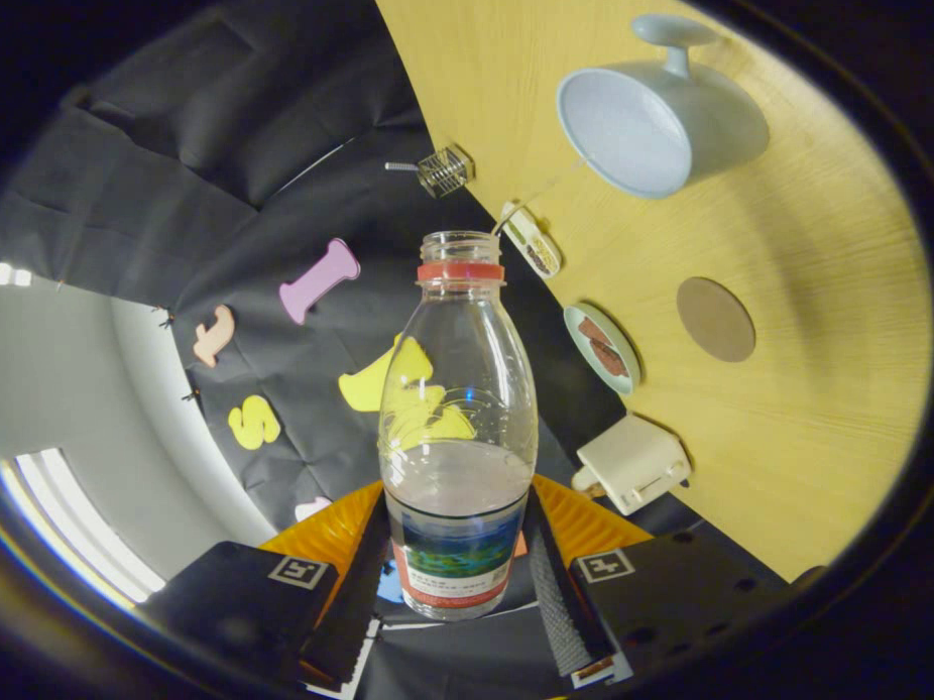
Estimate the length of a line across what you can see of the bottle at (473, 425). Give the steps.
Real size ~ 5.4 cm
Endpoints: (379, 422), (537, 428)
Size in pixels = sqrt((537 - 379)**2 + (428 - 422)**2) = 158 px
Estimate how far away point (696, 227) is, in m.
0.184
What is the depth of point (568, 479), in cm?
73.1
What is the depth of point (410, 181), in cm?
84.2
